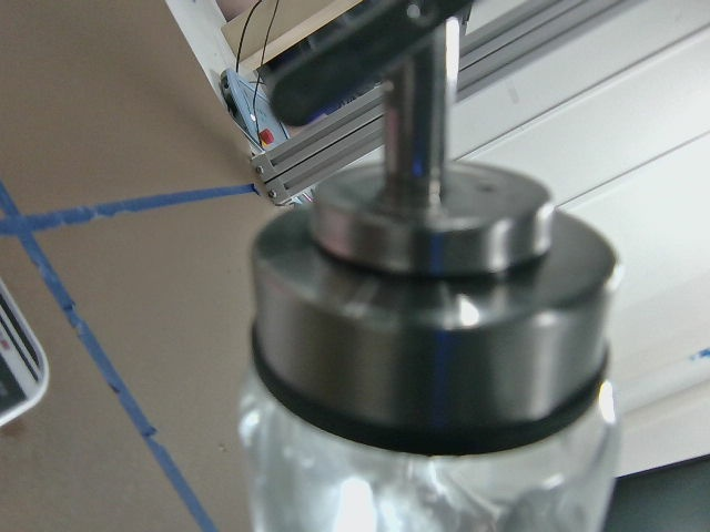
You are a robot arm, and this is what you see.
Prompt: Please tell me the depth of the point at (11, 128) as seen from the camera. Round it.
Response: It's about 12 inches away.

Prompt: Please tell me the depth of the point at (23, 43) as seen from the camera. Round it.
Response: It's about 13 inches away.

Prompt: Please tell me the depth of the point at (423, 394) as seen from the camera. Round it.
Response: It's about 8 inches away.

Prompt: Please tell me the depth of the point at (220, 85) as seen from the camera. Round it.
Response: It's about 40 inches away.

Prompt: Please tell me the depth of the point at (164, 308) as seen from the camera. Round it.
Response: It's about 14 inches away.

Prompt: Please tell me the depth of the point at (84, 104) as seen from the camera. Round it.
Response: It's about 15 inches away.

